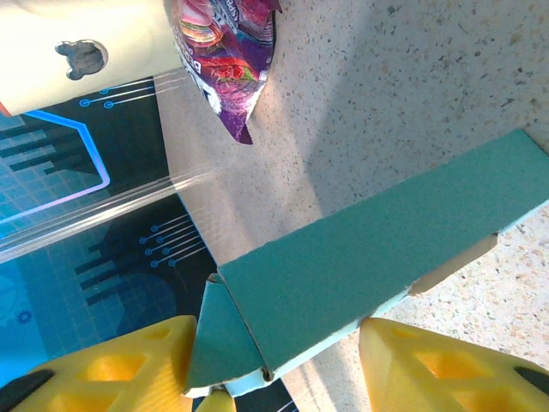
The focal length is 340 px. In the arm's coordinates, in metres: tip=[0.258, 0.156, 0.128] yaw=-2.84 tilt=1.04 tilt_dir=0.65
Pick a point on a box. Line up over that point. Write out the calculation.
Box: pixel (377, 257)
Going straight down, the gripper lands at: (523, 185)
Gap right in the picture ≈ 0.003 m
Gap up in the picture ≈ 0.016 m (measured parallel to the ground, though from here the point appears below the landing spot)
Picture right, in the arm's axes = (cos(yaw), sin(yaw)) = (cos(-2.84), sin(-2.84)) = (-0.955, -0.297)
Picture up, in the arm's axes = (-sin(yaw), cos(yaw)) = (0.297, -0.955)
Move = gap right × picture right + gap up × picture up = 0.003 × (-0.955, -0.297) + 0.016 × (0.297, -0.955) = (0.002, -0.016) m
New position = tip + move = (0.258, 0.156) + (0.002, -0.016) = (0.260, 0.140) m
Length of the move = √(0.002² + (-0.016)²) = 0.016 m
Lined up to begin with (within 0.02 m)? 0.016 < 0.02, so yes
